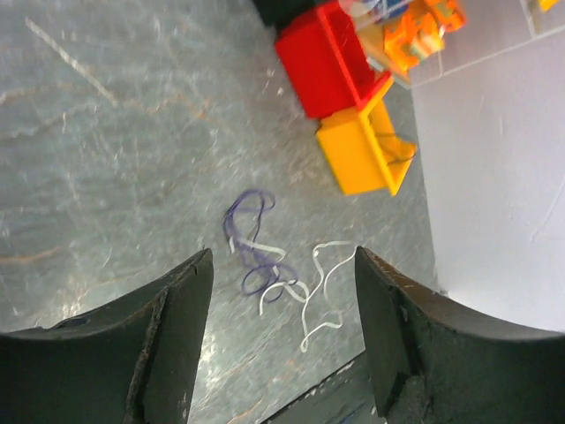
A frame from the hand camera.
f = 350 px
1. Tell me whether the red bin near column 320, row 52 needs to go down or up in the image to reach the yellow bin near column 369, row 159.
down
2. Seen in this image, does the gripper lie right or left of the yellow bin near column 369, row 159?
left
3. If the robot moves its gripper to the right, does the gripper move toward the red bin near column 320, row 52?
yep
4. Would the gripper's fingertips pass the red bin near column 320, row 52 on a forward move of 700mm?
yep
